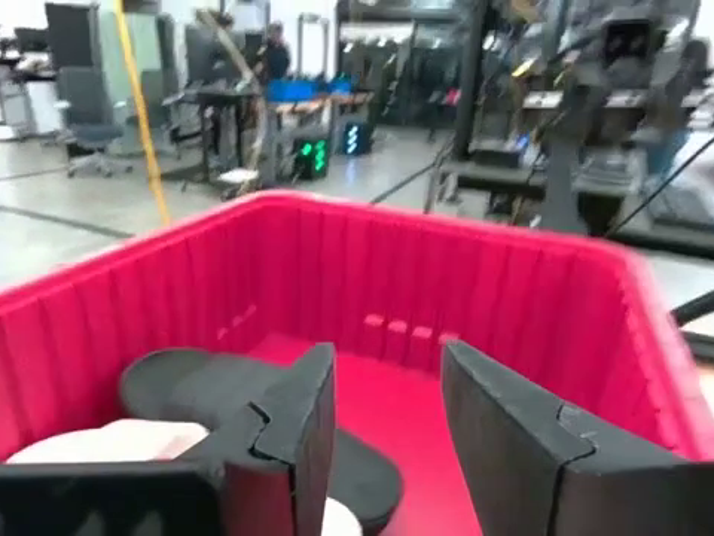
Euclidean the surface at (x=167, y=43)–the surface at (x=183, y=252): 594.2cm
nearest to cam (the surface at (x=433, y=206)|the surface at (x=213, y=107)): the surface at (x=433, y=206)
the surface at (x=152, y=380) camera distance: 37.8cm
